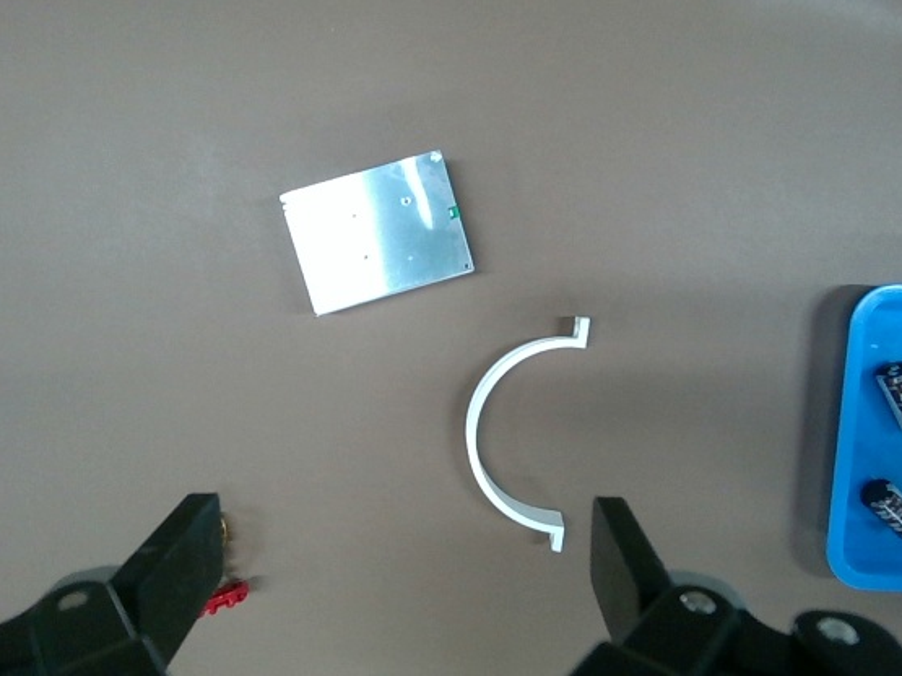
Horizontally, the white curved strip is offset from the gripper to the right.
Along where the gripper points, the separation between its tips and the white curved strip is 35.6 centimeters.
